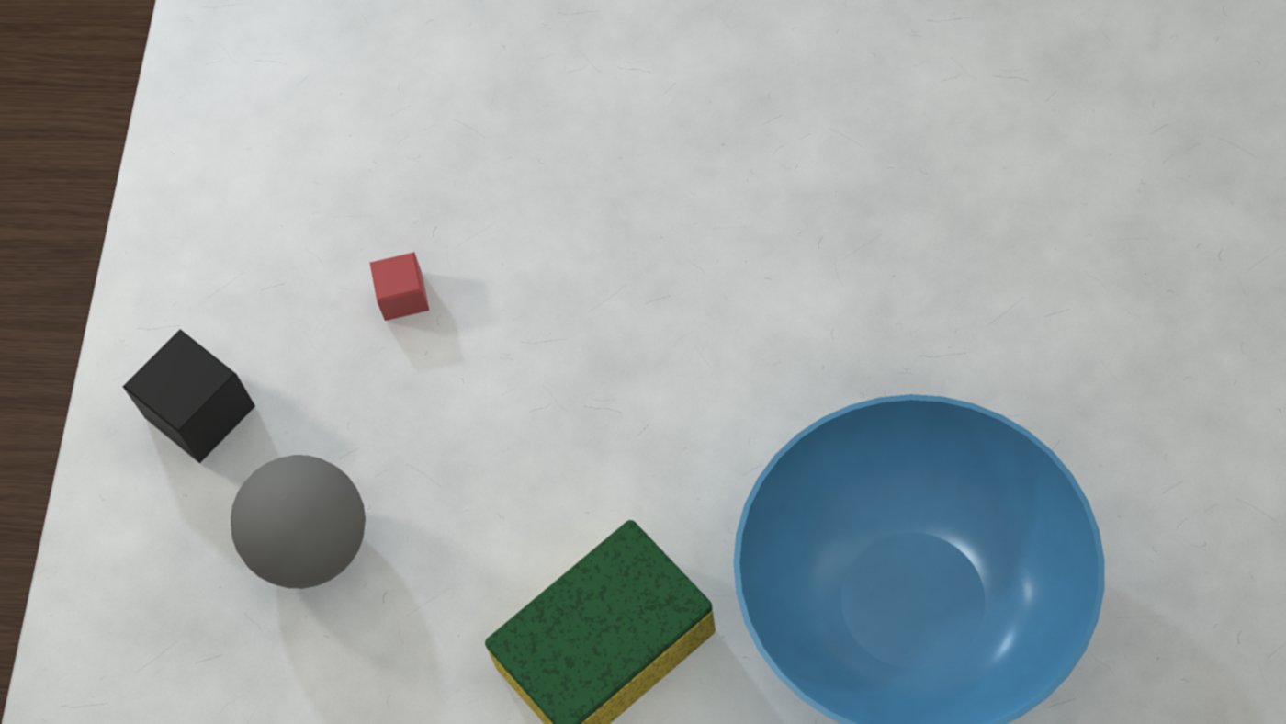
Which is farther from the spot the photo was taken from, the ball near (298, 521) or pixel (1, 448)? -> Probably pixel (1, 448).
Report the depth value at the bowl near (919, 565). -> I'd estimate 103.2cm.
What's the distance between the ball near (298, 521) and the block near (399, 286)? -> Just about 15.7cm.
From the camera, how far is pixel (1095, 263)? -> The depth is 110.2cm.
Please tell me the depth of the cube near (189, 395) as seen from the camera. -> Approximately 106.1cm.
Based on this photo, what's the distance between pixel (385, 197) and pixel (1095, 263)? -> ~39.0cm
